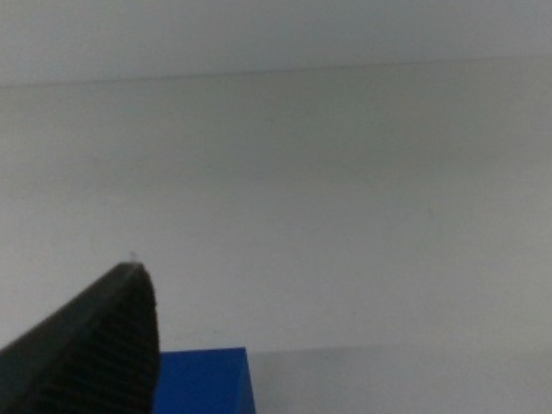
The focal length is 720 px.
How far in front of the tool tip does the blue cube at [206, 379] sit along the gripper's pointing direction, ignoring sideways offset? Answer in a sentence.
To be level with the blue cube at [206, 379], the gripper must still advance 4.9 in.
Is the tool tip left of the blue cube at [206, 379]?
No.
